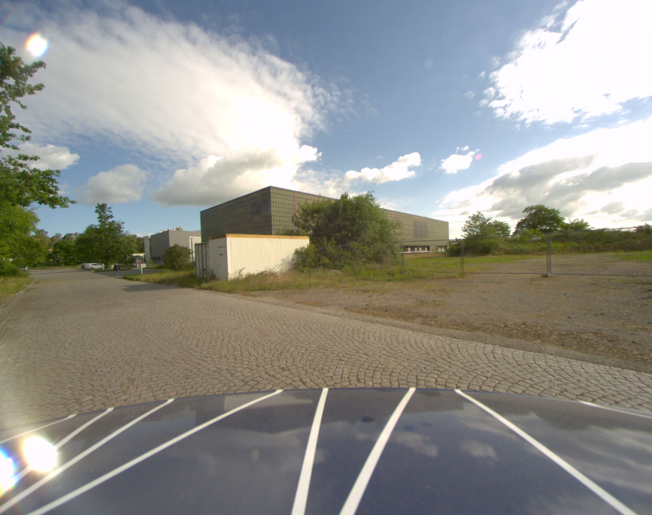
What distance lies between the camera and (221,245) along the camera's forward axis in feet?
47.1

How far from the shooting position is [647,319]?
5.42 m

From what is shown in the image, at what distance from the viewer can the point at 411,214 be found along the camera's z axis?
203ft

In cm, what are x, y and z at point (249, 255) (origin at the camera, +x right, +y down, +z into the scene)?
(-445, -10, 1491)

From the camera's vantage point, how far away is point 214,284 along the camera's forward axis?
13104 millimetres

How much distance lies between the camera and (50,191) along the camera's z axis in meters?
10.4

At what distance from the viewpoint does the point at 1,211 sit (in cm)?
859

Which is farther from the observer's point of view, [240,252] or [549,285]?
[240,252]

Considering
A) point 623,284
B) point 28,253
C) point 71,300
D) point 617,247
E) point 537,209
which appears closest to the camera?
point 623,284

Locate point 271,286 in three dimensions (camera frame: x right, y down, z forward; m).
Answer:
(-2.59, 1.38, 12.12)

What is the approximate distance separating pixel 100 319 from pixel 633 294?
15.9 m

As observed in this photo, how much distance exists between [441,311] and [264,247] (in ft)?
37.1

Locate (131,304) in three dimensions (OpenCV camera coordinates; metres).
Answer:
(-7.52, 1.83, 9.91)

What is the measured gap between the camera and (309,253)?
17555 millimetres

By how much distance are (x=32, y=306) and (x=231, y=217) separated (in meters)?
31.2

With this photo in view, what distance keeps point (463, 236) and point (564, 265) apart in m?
32.0

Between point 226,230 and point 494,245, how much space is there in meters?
44.9

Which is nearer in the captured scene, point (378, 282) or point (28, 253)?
point (378, 282)

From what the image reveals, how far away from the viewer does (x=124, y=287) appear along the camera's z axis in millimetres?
16357

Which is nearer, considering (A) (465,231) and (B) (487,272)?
(B) (487,272)

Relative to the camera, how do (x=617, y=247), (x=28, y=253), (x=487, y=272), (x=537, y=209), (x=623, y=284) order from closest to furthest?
1. (x=623, y=284)
2. (x=487, y=272)
3. (x=28, y=253)
4. (x=617, y=247)
5. (x=537, y=209)

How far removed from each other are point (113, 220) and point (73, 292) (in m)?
49.9

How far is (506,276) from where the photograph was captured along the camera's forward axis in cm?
1299
